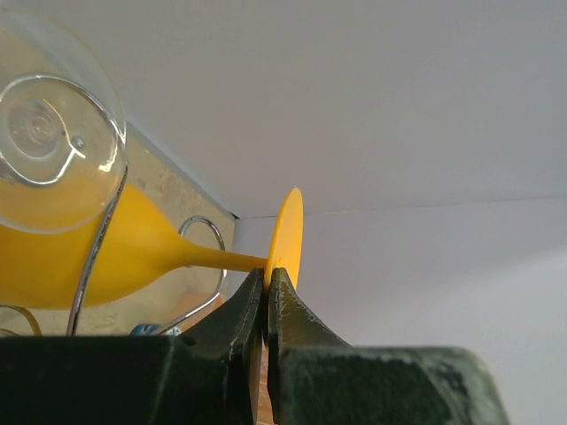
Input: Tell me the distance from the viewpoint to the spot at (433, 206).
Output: That's 920 mm.
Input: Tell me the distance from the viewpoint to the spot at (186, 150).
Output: That's 730 mm.
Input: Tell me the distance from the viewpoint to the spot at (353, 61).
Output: That's 493 mm.
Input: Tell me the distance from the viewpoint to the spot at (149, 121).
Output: That's 643 mm.
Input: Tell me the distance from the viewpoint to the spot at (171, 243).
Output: That's 158 mm.
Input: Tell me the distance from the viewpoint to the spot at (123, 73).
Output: That's 532 mm.
